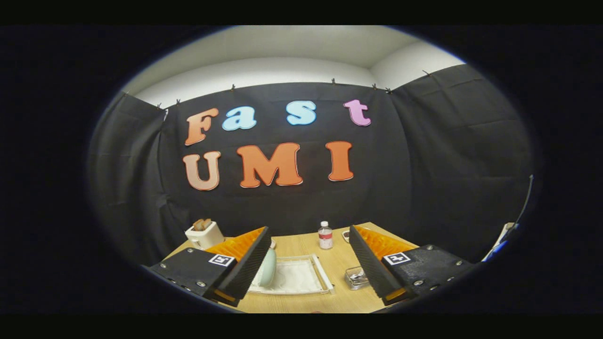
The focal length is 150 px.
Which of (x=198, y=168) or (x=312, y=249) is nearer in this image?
(x=312, y=249)

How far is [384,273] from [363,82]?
59.18 inches

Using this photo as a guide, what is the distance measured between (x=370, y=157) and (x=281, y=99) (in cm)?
68.4

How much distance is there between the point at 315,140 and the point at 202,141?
70.4cm

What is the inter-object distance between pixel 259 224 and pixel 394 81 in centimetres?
163.4

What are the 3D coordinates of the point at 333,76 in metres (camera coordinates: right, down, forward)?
(0.236, -0.951, 1.022)

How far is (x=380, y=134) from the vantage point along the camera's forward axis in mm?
894

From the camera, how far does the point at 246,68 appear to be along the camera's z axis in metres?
0.910

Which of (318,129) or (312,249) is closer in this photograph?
(312,249)

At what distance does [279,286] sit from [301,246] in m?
0.319

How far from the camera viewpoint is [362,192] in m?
0.899

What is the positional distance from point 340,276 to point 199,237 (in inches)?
23.78

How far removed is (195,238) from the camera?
49.2 cm

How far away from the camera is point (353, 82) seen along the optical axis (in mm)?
1046

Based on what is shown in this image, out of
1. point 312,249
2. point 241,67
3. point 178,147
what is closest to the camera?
point 312,249

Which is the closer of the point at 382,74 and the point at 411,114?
the point at 411,114

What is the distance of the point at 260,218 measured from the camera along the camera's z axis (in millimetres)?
837

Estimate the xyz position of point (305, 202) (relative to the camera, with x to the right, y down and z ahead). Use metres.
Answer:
(0.000, 0.176, 0.857)

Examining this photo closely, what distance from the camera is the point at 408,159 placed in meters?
0.910

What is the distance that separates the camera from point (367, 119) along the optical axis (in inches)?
34.86

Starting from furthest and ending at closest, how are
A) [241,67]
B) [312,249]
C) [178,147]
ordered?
1. [241,67]
2. [178,147]
3. [312,249]

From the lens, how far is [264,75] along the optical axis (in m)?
0.936

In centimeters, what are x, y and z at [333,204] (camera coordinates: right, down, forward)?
(16.2, 19.1, 87.7)
